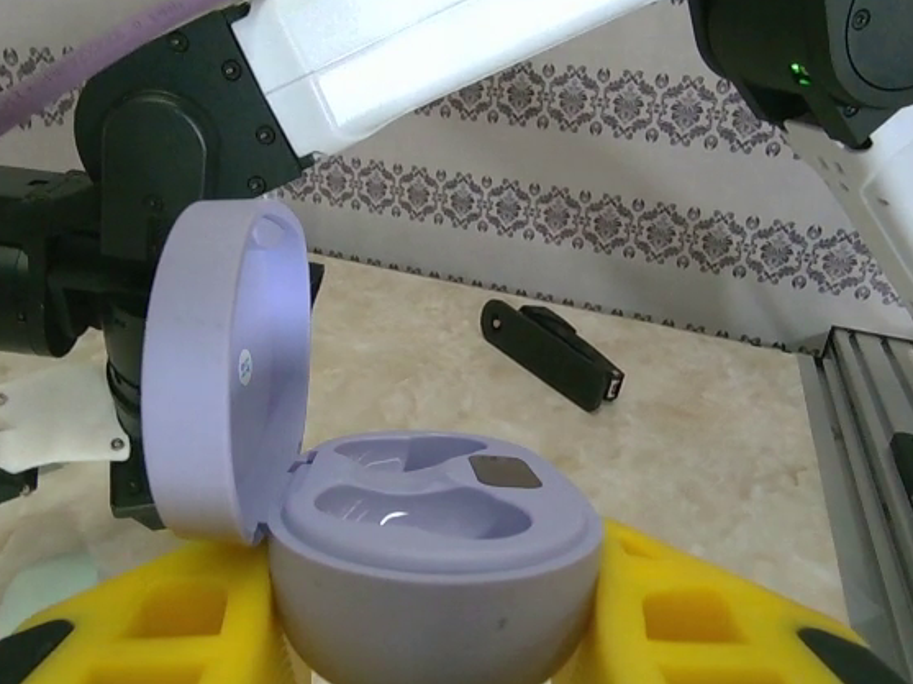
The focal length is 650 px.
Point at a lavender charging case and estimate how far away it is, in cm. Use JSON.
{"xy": [435, 555], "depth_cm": 6.2}
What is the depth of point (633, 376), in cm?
56.9
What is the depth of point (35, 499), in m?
0.396
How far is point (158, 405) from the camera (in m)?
0.062
